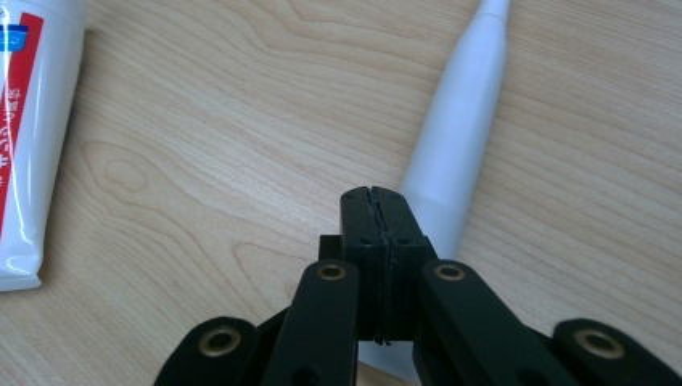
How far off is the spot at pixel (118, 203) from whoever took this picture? 152 mm
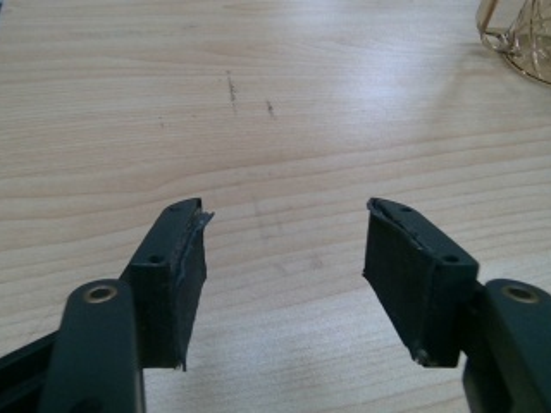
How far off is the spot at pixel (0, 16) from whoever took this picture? 253 mm
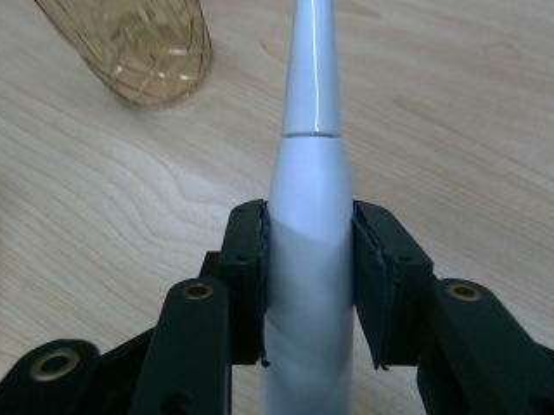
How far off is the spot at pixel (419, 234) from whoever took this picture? 180 mm
